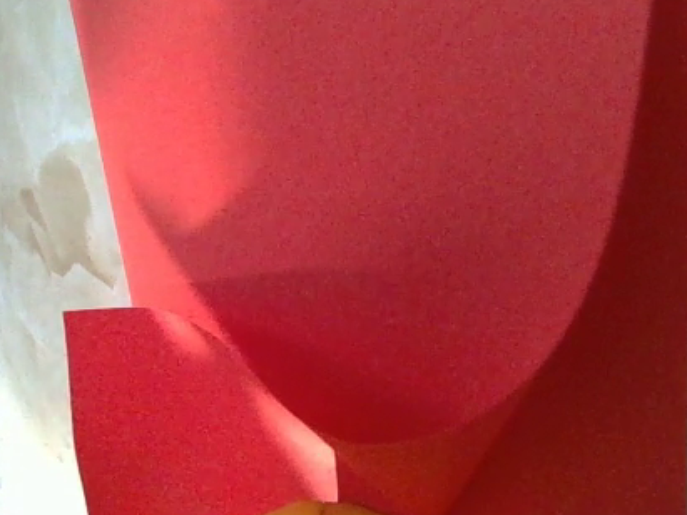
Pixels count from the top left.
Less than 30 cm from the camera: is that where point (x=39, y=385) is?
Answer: yep
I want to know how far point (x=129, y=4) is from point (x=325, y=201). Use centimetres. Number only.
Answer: 5
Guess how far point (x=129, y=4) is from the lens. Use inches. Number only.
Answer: 4
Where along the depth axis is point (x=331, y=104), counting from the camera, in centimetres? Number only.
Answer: 7
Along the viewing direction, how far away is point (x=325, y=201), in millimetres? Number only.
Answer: 77
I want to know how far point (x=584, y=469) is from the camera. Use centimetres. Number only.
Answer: 6
